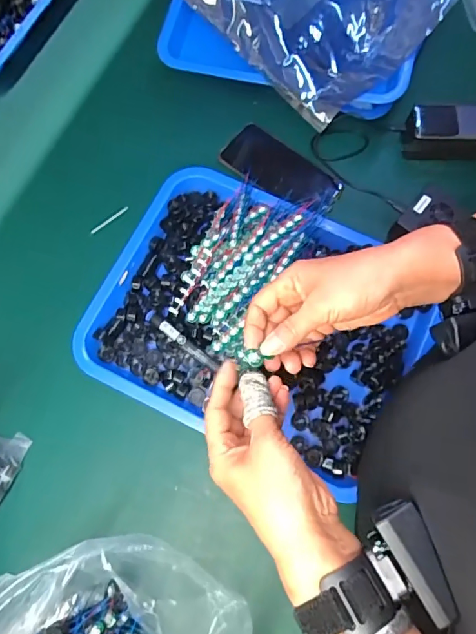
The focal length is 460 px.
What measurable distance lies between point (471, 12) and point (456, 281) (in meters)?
0.562

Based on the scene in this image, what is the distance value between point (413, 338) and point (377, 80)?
336mm

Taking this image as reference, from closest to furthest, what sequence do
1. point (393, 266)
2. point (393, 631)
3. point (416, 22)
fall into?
point (393, 631) → point (393, 266) → point (416, 22)

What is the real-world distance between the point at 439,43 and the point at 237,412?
64.3 cm

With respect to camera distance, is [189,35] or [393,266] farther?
[189,35]

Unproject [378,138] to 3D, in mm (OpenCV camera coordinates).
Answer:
(197, -251, 651)

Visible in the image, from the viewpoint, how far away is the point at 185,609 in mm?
443

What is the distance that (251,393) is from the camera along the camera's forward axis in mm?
352

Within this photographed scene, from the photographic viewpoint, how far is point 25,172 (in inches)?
32.08

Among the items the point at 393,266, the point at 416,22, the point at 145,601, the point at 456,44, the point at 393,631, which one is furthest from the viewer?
the point at 456,44

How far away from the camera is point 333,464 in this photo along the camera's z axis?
1.684 feet

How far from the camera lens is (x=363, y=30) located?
1.967 ft

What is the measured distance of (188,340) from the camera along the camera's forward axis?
0.536 m

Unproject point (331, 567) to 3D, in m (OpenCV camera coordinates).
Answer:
(0.055, 0.147, 0.271)

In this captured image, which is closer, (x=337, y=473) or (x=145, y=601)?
(x=145, y=601)

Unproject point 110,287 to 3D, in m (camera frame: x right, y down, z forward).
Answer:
(-0.157, -0.036, 0.570)

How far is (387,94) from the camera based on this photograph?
582 mm

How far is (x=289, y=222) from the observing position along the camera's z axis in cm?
55.7

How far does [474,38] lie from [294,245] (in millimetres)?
461

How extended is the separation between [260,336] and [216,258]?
201 mm

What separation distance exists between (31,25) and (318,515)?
73.2 cm

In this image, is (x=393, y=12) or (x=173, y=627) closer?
(x=173, y=627)

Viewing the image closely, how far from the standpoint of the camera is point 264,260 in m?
0.541
